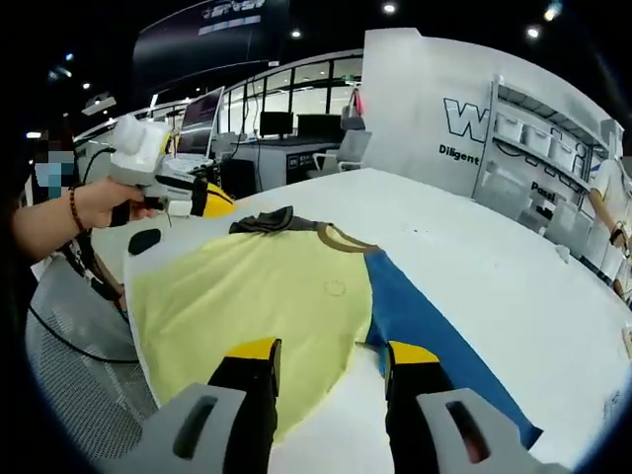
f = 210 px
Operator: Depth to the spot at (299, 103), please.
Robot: 3.50 m
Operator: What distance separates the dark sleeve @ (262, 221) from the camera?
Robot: 0.42 m
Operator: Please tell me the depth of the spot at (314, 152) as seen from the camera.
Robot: 2.27 m
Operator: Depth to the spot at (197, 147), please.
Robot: 0.52 m
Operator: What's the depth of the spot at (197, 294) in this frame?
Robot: 0.27 m
